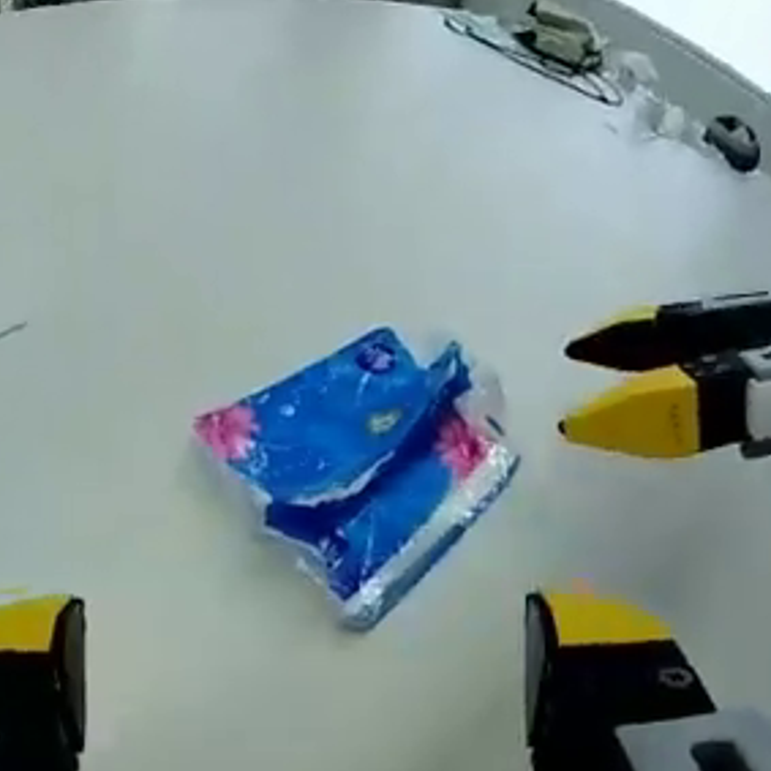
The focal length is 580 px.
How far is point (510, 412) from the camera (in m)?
0.305
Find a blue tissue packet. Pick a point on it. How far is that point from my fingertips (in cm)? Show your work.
Where the fingertips would meet: pixel (294, 570), depth ≈ 12.4 cm
Blue tissue packet: pixel (371, 456), depth ≈ 23.5 cm
Ahead = object depth − fingertip depth = 23.5 − 12.4 = 11.1 cm
Right of the fingertips ≈ 3.0 cm
Down from the fingertips ≈ -0.6 cm
Distance = √(ahead² + right² + down²) = √(11.1² + 3.0² + (-0.6)²) = 11.5 cm
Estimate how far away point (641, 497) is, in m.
0.280
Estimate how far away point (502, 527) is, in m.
0.252
